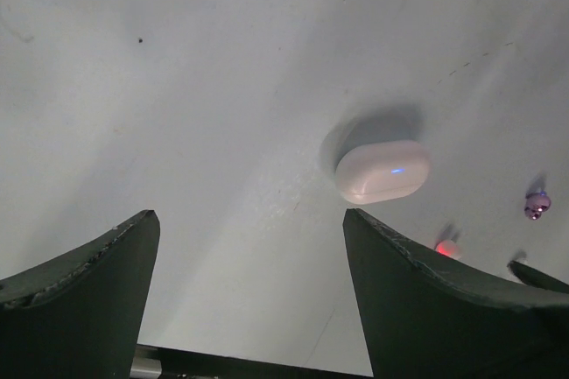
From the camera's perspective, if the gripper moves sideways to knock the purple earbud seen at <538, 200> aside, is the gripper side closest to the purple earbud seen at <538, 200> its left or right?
right
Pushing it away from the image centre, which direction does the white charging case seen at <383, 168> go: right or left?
right
